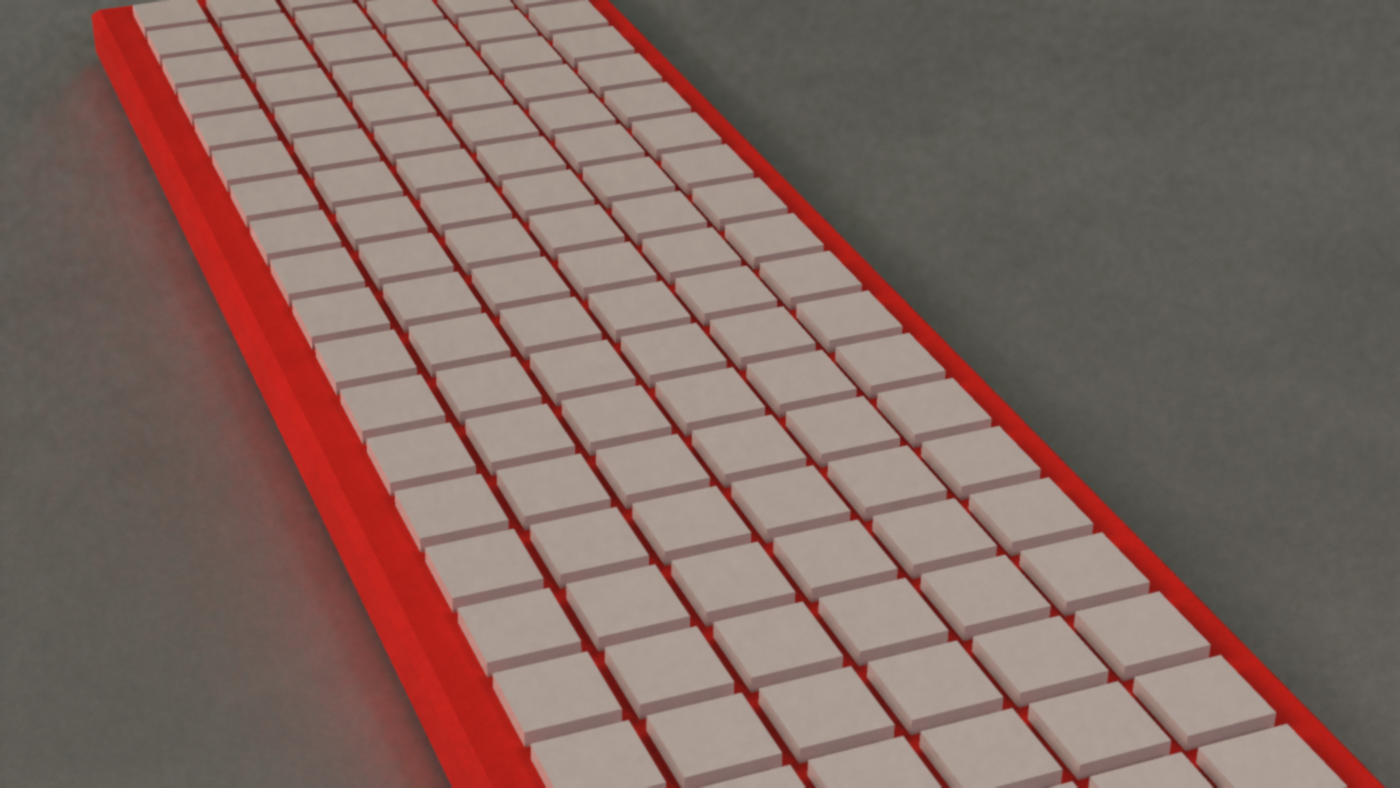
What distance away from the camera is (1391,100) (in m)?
0.627

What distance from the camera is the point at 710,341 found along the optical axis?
1.580ft

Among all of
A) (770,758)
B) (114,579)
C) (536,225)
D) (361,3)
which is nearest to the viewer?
(770,758)

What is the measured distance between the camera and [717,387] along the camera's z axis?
466mm

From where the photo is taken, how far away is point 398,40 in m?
0.612

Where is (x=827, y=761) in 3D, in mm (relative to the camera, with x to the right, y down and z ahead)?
(19, 56, 370)

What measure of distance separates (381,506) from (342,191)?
4.85 inches

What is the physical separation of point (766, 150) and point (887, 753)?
0.831ft

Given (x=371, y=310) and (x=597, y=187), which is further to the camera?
(x=597, y=187)

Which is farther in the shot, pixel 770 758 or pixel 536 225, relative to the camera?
pixel 536 225

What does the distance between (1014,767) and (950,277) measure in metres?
0.191

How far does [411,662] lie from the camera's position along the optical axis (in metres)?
0.400

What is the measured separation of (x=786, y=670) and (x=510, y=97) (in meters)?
0.231

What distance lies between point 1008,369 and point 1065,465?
6.1 cm

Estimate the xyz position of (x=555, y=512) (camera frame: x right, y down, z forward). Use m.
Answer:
(-0.025, 0.021, 0.430)

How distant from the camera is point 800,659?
392 millimetres

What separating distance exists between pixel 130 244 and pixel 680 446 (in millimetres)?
169

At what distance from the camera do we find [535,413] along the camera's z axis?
18.01 inches

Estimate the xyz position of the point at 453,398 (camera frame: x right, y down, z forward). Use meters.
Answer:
(-0.047, 0.001, 0.462)

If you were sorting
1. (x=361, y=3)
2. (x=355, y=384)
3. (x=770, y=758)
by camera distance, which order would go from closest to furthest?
(x=770, y=758) < (x=355, y=384) < (x=361, y=3)

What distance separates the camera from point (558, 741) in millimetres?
374

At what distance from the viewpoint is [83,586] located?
43.7cm

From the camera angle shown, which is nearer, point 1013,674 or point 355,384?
point 1013,674
